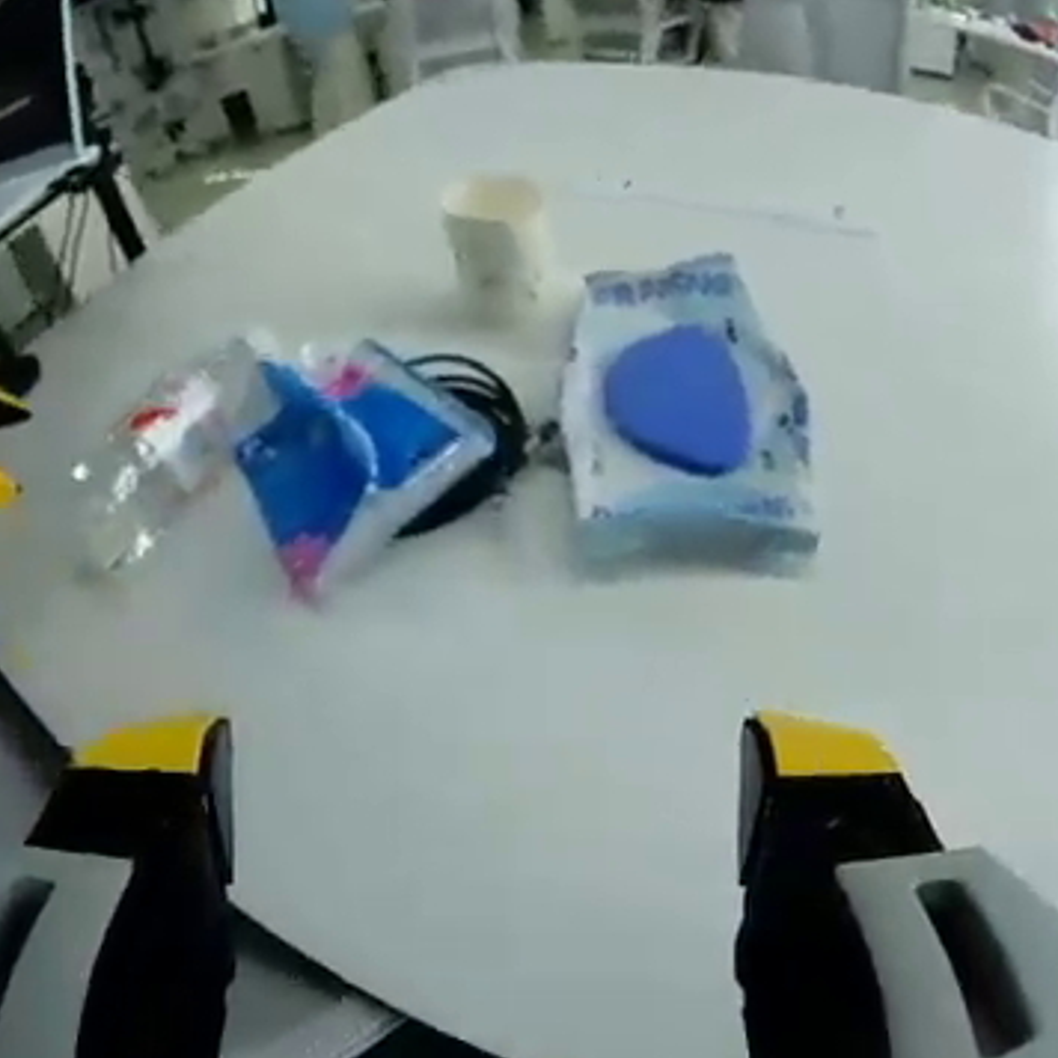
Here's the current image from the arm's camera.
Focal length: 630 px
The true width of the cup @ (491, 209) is 58 mm.
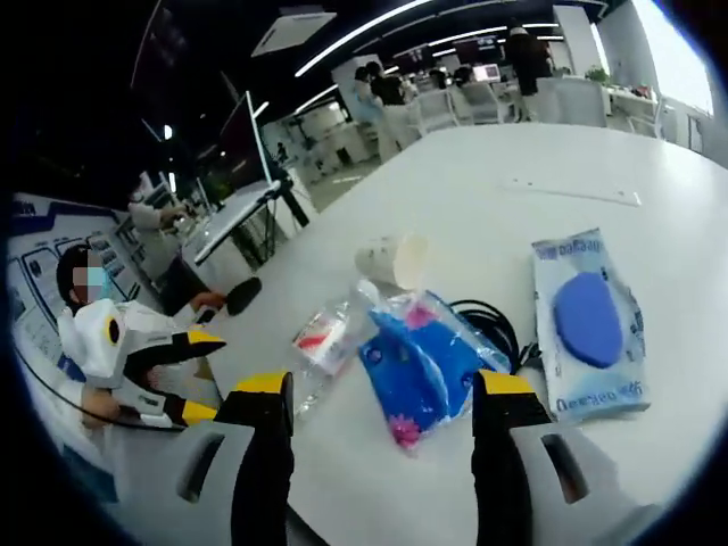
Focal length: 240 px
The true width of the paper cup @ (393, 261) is 53 mm.
